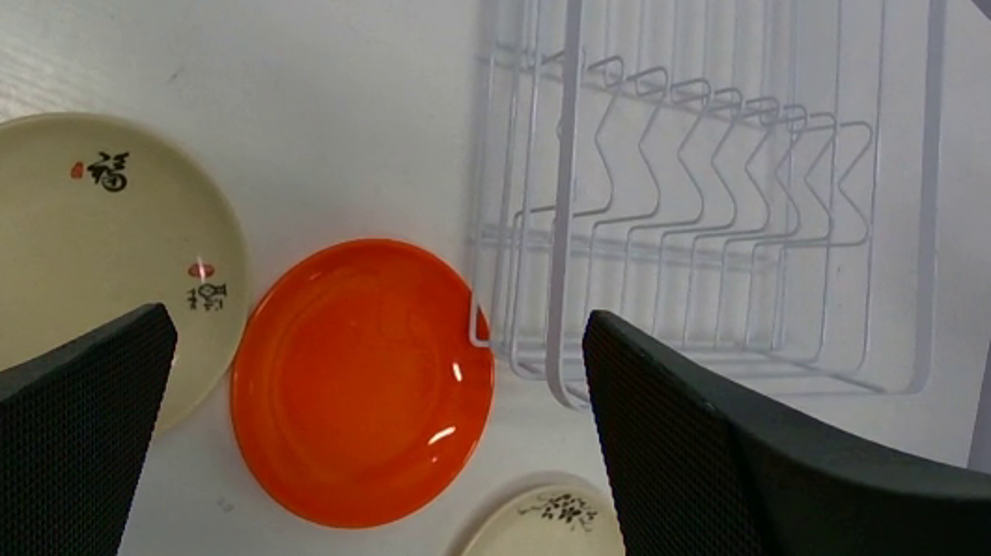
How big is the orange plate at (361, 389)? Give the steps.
Actual size ≈ 14.8 cm
Edge pixels: (362, 241), (362, 527)
Size in the image = 527 - 241 = 286 px
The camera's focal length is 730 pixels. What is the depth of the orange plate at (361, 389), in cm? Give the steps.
Depth = focal length · actual size / size in the image = 730 · 14.8 / 286 = 37.8 cm
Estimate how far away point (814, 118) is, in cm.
56.9
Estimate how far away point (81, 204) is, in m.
0.325
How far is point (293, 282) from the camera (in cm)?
36.3
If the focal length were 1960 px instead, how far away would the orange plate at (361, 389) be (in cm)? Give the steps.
Depth = focal length · actual size / size in the image = 1960 · 14.8 / 286 = 101.4 cm
